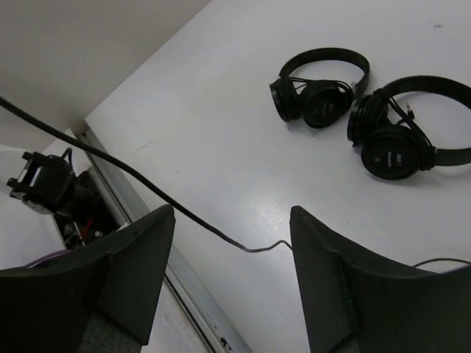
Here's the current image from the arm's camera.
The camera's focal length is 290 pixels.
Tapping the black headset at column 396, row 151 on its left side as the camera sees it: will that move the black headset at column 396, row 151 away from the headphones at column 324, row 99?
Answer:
yes
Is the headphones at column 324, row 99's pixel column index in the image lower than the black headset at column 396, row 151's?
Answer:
yes
